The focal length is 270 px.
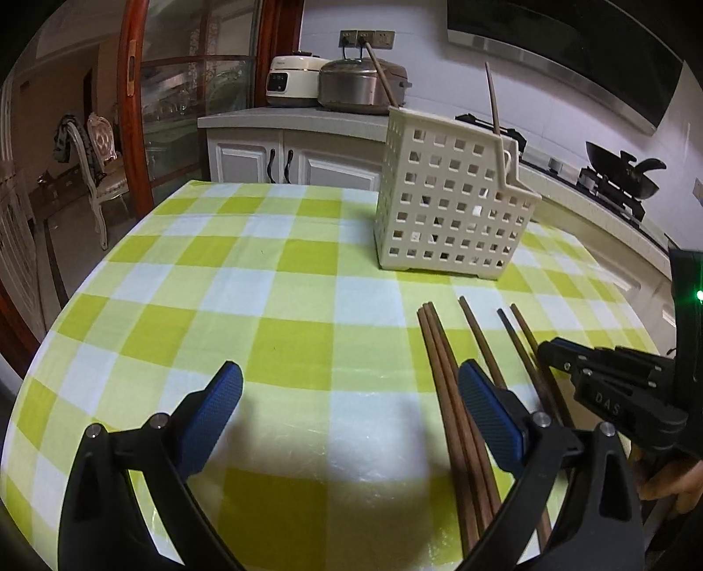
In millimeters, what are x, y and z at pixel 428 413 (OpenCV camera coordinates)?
(49, 79, 155)

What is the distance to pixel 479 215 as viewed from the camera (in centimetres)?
21.9

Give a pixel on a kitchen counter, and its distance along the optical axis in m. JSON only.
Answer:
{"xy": [286, 117], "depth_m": 0.602}

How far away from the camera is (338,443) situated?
13.7 centimetres

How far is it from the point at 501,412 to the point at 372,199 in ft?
1.205

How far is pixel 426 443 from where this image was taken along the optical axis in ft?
0.458

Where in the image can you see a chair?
(95, 145)

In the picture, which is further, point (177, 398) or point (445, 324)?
point (445, 324)

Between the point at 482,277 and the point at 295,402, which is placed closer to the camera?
the point at 295,402

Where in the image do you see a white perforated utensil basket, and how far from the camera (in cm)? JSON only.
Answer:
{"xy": [453, 207], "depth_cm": 21.5}

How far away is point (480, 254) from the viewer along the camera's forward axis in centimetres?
24.8

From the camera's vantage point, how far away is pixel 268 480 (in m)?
0.114

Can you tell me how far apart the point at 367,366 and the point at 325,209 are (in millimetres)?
242

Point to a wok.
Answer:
(624,169)

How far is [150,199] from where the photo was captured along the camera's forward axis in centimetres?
79.4

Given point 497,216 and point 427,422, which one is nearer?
point 427,422

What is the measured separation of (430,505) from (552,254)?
41.7 cm

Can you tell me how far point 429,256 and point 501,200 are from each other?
0.090m

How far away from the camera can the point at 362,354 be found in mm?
187

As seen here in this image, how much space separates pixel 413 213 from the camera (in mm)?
220

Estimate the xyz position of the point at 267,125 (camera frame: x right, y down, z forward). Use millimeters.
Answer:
(-233, -461, 639)
